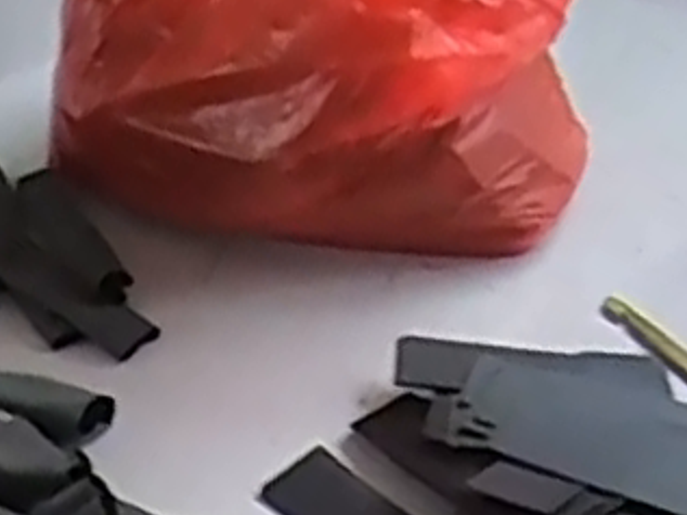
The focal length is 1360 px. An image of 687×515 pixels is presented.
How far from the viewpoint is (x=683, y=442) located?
0.730m

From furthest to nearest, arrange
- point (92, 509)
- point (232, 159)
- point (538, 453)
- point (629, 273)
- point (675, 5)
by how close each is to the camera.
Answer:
point (675, 5)
point (629, 273)
point (232, 159)
point (538, 453)
point (92, 509)

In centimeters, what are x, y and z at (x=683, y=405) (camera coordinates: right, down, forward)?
(18.9, 8.3, 76.8)

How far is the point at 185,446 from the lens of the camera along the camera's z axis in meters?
0.792

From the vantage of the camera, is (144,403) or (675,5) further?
(675,5)

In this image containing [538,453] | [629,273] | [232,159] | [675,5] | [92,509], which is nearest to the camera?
[92,509]

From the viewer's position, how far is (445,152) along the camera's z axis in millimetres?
856

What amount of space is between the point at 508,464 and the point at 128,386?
0.815 ft

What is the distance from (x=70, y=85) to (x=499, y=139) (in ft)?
0.933

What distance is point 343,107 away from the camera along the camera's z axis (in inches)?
30.60

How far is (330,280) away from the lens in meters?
0.894

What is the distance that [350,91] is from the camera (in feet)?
2.531

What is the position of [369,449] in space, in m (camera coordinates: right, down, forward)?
(0.014, 0.105, 0.749)

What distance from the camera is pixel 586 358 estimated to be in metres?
0.832

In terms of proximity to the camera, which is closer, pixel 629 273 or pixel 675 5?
pixel 629 273

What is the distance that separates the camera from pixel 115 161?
35.10 inches

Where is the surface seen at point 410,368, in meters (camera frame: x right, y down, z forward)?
(0.038, 0.064, 0.782)

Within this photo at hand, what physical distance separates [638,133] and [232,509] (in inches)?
34.36

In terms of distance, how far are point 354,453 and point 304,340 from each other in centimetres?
10.9

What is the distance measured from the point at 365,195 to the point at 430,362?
0.118m

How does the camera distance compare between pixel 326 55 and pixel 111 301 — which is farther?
pixel 111 301

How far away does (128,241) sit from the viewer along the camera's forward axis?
3.052 feet

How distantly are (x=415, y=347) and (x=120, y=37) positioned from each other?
27.3 cm
